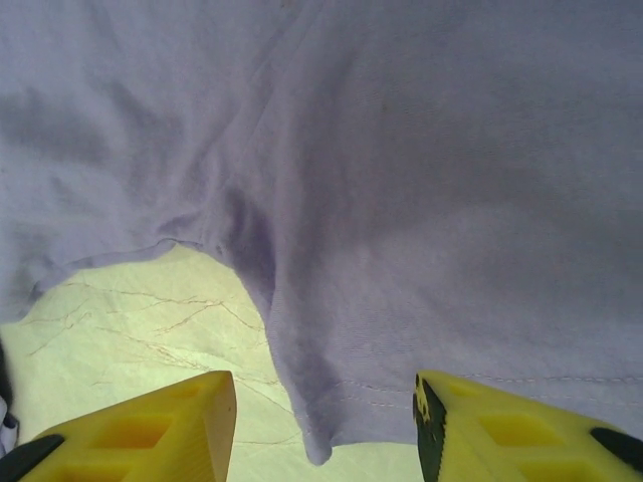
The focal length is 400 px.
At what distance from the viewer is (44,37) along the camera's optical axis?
14.2 centimetres

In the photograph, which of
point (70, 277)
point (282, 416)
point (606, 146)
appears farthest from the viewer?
point (70, 277)

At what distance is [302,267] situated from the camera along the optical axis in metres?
0.134

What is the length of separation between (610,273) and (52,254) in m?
0.216

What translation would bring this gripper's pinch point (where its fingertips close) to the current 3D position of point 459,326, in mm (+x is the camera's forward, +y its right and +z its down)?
(26, 42, -9)

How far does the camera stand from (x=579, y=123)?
90mm

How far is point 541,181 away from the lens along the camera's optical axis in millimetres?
97

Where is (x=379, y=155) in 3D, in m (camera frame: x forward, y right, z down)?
(0.111, 0.017, -0.024)

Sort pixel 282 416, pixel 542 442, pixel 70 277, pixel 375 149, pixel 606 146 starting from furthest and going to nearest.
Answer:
pixel 70 277, pixel 282 416, pixel 375 149, pixel 606 146, pixel 542 442

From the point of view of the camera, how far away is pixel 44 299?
0.664ft

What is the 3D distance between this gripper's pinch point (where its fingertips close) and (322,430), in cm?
6.6

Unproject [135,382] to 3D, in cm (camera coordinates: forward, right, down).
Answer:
(19.7, -9.1, 7.0)

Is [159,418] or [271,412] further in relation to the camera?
[271,412]

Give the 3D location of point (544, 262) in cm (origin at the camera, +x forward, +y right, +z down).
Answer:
(10.4, 6.0, 0.5)

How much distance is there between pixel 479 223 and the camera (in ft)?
0.349

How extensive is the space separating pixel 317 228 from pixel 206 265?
0.166 ft

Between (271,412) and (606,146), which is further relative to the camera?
(271,412)

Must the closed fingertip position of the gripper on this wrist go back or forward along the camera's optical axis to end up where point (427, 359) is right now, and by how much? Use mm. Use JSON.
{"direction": "forward", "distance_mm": 34}

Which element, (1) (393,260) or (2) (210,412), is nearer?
(2) (210,412)

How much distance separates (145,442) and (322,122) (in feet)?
0.293

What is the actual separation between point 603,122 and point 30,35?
0.185m

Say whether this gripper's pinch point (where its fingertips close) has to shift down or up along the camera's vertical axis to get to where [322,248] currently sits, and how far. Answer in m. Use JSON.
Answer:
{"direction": "up", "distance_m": 0.033}

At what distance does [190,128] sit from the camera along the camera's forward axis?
13.1 cm

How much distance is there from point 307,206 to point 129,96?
0.075m

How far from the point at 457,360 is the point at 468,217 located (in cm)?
4.7

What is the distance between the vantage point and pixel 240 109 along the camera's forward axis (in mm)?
122

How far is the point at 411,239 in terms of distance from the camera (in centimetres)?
11.6
